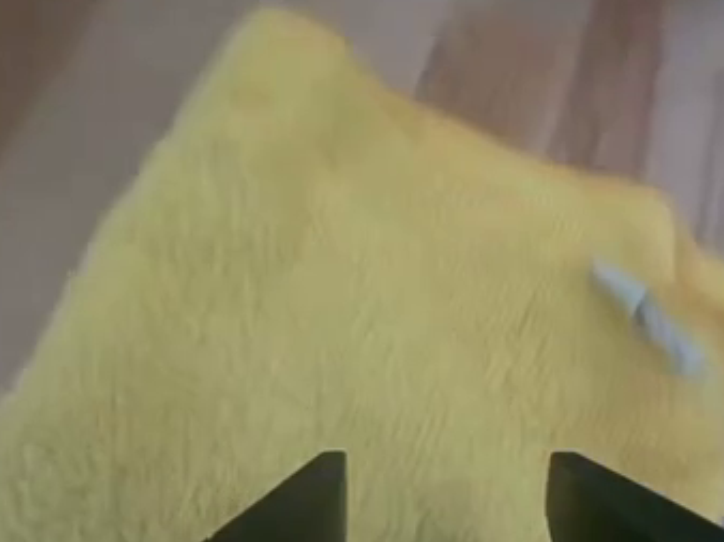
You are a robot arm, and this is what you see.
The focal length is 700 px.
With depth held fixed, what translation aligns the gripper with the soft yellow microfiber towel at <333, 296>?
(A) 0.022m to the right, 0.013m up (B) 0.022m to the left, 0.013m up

B

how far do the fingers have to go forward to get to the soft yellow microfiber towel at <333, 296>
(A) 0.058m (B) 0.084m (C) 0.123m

A

